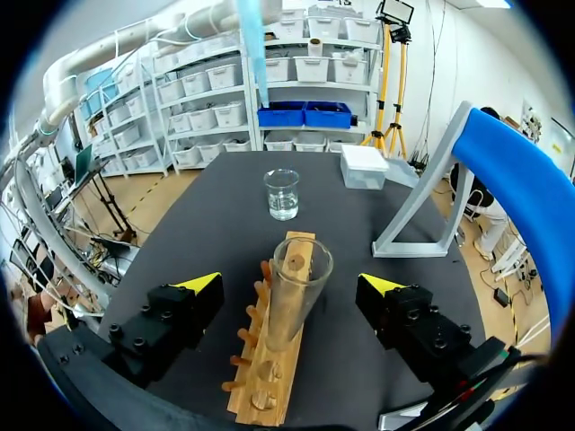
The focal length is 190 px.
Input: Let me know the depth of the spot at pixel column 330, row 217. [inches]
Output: 14.9 inches.
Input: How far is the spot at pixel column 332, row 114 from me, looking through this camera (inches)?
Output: 58.1 inches.
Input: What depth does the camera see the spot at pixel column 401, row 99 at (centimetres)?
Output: 134.7 centimetres.
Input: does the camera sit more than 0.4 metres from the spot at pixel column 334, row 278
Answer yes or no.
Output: No.
